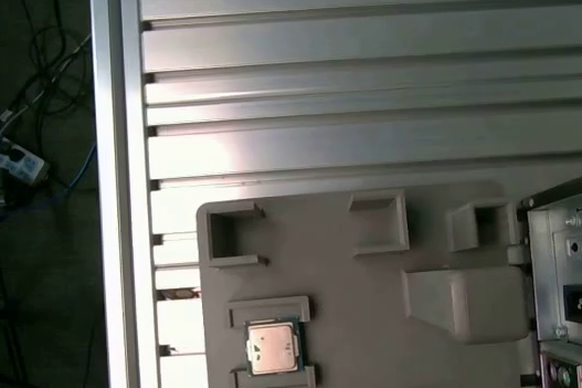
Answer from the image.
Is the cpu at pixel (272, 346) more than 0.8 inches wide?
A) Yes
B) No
A)
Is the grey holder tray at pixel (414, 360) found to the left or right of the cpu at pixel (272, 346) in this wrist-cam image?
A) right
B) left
A)
